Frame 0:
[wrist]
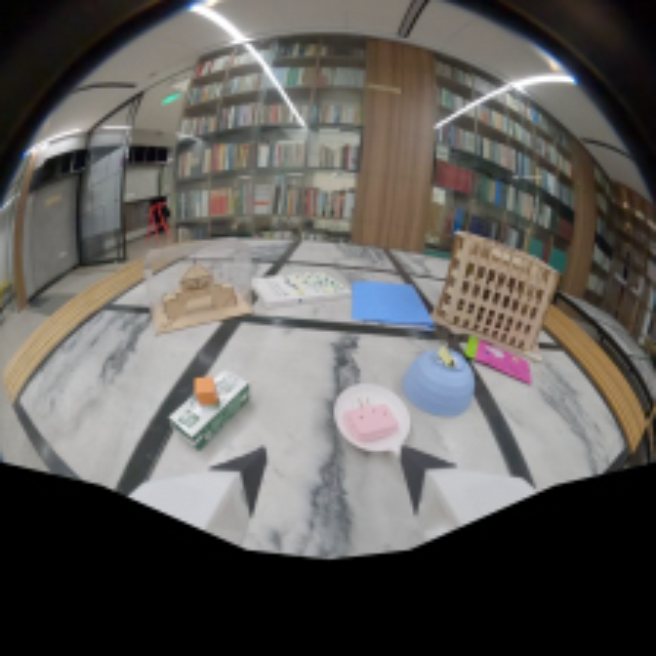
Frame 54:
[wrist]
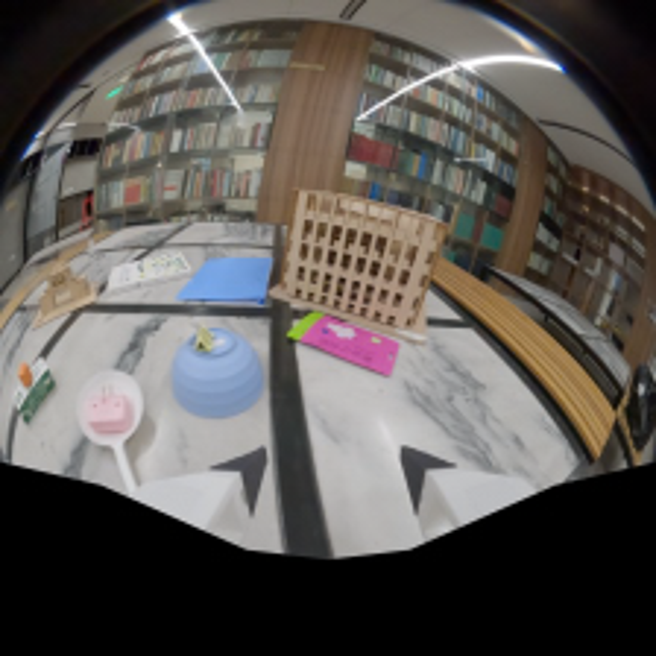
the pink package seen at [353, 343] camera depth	49.9cm
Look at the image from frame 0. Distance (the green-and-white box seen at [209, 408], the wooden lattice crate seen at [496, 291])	72.3cm
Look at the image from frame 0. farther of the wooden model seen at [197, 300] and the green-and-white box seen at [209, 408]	the wooden model
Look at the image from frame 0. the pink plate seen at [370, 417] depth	34.6cm
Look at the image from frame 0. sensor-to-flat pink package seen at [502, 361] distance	54.2cm
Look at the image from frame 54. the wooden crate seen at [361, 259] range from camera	57.3cm
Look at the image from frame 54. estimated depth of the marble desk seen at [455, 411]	38.7cm
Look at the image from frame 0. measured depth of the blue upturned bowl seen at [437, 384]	39.1cm
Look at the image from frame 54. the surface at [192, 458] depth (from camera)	24.2cm
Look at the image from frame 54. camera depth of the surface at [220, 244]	100.9cm
